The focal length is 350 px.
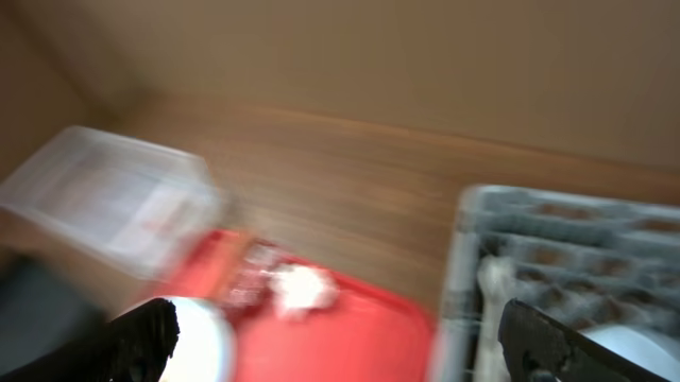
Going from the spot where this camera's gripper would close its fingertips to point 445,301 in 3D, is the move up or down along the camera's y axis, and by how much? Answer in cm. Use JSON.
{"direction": "down", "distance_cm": 10.4}

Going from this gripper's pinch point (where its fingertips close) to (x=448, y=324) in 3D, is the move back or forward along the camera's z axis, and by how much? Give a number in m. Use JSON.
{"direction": "forward", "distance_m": 0.223}

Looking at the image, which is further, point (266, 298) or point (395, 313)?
point (266, 298)

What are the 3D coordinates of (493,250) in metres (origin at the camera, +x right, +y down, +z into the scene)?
(0.200, 0.078, 0.438)

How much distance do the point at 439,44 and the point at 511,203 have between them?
0.761 feet

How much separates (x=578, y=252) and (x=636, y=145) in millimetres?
195

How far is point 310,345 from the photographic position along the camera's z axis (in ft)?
1.40

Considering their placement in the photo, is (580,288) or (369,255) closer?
(580,288)

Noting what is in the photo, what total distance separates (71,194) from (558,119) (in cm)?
86.9

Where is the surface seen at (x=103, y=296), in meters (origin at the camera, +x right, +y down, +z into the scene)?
(-0.365, 0.168, 0.535)

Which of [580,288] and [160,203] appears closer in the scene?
[580,288]

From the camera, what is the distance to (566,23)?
15.07 inches

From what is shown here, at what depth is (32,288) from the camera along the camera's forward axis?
1.859 ft

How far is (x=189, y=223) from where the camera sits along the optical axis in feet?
1.86

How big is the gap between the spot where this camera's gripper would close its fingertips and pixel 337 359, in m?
0.36

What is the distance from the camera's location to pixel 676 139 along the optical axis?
438 millimetres

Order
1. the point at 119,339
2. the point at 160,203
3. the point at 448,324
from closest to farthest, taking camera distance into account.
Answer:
the point at 119,339 < the point at 448,324 < the point at 160,203

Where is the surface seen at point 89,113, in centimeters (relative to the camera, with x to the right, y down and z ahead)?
(-61.3, -19.0, 84.7)

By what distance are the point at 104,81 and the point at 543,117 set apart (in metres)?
0.94

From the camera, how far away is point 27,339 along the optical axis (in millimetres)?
510

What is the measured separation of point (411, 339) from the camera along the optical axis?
1.339ft

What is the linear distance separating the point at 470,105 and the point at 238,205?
1.337 ft

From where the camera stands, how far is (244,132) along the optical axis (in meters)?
0.70

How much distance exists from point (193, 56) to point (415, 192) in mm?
518

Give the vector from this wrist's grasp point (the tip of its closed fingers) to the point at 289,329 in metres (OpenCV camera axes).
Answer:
(-0.061, 0.146, 0.349)

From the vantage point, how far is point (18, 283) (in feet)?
1.90

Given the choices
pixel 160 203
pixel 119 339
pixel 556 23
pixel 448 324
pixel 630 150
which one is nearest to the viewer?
pixel 119 339
